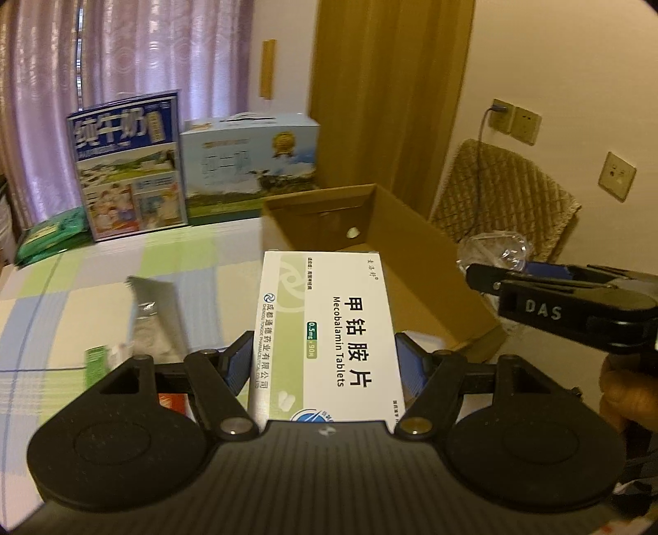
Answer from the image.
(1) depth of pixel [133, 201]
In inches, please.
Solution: Roughly 20.3 in
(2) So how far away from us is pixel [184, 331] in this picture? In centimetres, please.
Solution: Roughly 39.2 cm
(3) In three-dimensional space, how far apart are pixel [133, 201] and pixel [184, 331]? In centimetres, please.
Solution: Roughly 31.0 cm
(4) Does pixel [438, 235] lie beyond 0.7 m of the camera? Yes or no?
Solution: No
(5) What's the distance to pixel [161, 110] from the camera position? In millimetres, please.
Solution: Roughly 439 mm
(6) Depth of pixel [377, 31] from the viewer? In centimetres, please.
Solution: Roughly 60.6 cm
